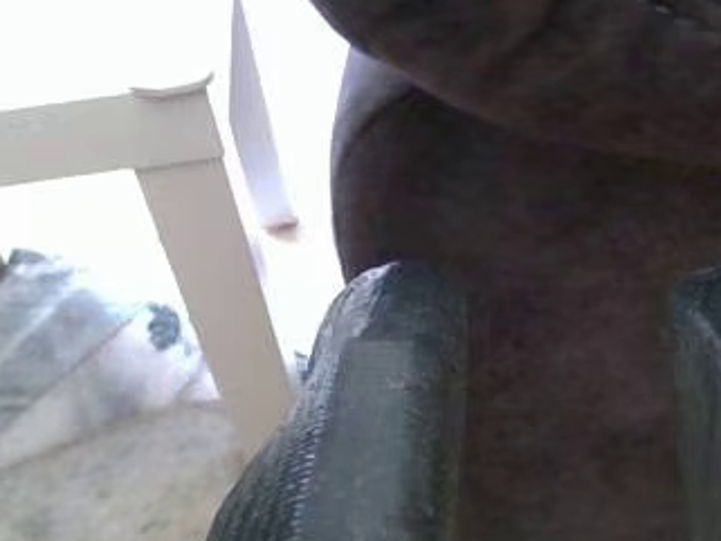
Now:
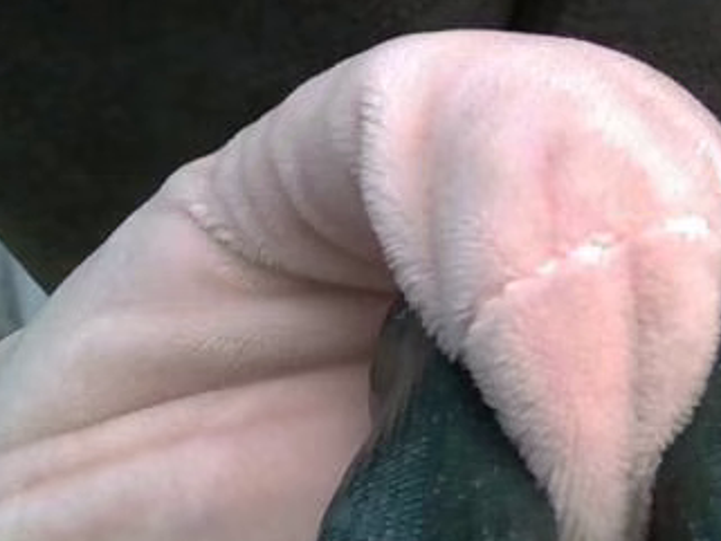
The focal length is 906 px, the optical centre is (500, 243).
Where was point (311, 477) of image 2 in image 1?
out of view
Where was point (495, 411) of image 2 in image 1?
out of view
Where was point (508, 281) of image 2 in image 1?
out of view
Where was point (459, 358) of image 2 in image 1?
out of view
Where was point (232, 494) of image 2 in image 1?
out of view
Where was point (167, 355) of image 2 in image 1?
out of view
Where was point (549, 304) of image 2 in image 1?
out of view
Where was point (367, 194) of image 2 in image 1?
out of view
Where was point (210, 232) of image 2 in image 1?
out of view
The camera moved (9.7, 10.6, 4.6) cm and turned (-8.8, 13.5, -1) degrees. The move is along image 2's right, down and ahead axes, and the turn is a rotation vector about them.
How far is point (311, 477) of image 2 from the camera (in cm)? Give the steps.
Match in image 1: out of view, so can't triangulate
Depth ≈ 10.7 cm
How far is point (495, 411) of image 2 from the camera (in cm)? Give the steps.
Match in image 1: out of view, so can't triangulate
Depth ≈ 6.2 cm
